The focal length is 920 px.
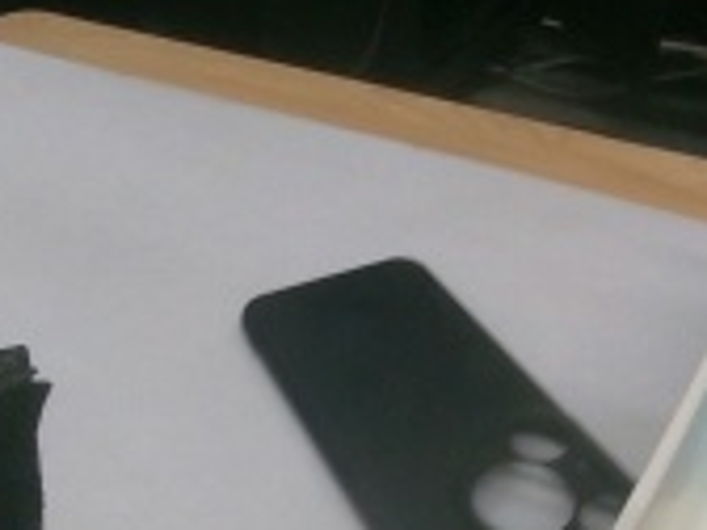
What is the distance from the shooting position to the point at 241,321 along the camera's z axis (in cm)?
34.0

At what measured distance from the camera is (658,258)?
37.7 centimetres

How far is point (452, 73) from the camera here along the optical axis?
1.886 metres

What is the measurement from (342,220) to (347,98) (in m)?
0.173

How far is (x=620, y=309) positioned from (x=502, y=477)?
111mm

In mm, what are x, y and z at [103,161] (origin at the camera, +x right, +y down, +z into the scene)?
(-125, -51, 459)

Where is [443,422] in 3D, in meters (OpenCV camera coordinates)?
(0.028, 0.050, 0.286)

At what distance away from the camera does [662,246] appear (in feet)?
1.263

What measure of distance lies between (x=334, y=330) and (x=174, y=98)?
24.2 centimetres

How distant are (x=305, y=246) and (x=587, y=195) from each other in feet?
0.432

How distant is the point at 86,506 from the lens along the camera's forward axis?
0.892 feet

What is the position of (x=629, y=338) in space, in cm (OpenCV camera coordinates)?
(10.0, 2.7, 33.4)

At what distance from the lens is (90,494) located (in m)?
0.276

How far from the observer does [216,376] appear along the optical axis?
1.052ft

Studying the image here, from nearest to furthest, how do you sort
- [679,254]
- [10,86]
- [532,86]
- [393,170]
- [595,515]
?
[595,515] < [679,254] < [393,170] < [10,86] < [532,86]

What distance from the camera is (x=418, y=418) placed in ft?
0.944

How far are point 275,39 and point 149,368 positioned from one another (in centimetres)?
137.9

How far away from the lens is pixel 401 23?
65.20 inches

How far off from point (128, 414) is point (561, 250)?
0.189 metres

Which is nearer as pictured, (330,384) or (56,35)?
(330,384)

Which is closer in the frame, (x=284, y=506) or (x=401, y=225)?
(x=284, y=506)

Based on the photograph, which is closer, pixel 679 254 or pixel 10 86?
pixel 679 254

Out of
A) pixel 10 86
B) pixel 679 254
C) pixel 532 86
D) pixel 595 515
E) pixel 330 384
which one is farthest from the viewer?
pixel 532 86
